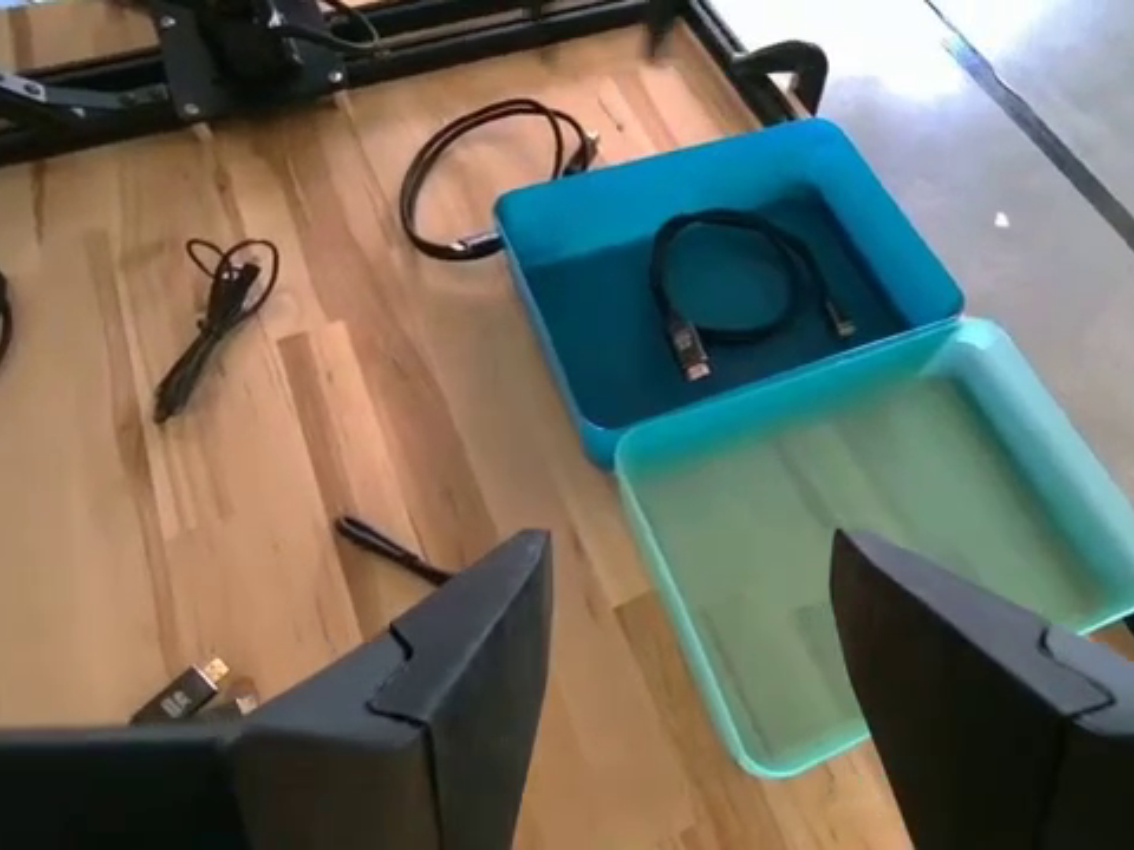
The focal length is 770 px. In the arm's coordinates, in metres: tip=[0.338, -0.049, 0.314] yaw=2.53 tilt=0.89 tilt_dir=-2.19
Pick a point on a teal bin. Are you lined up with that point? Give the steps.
Teal bin: at (908, 440)
Spot straight below the gripper: (638, 787)
Offset right in the picture ≈ 0.176 m
Offset up in the picture ≈ 0.207 m
Picture right, in the arm's axes = (cos(yaw), sin(yaw)) = (cos(2.53), sin(2.53)) = (-0.819, 0.574)
Picture up, in the arm's axes = (-sin(yaw), cos(yaw)) = (-0.574, -0.819)
Move = offset right * picture right + offset up * picture up = 0.176 * (-0.819, 0.574) + 0.207 * (-0.574, -0.819) = (-0.263, -0.069) m
Target = tip + move = (0.338, -0.049) + (-0.263, -0.069) = (0.075, -0.118) m
Length of the move = sqrt((-0.263)^2 + (-0.069)^2) = 0.272 m
Lined up (within 0.02 m)? 0.272 >= 0.02, so no
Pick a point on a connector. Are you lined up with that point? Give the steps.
Connector: at (681, 331)
Spot straight below the gripper: (638, 787)
Offset right in the picture ≈ 0.026 m
Offset up in the picture ≈ 0.269 m
Picture right, in the arm's axes = (cos(yaw), sin(yaw)) = (cos(2.53), sin(2.53)) = (-0.819, 0.574)
Picture up, in the arm's axes = (-sin(yaw), cos(yaw)) = (-0.574, -0.819)
Move = offset right * picture right + offset up * picture up = 0.026 * (-0.819, 0.574) + 0.269 * (-0.574, -0.819) = (-0.176, -0.205) m
Target = tip + move = (0.338, -0.049) + (-0.176, -0.205) = (0.162, -0.254) m
Length of the move = sqrt((-0.176)^2 + (-0.205)^2) = 0.270 m
Lined up (within 0.02 m)? 0.270 >= 0.02, so no
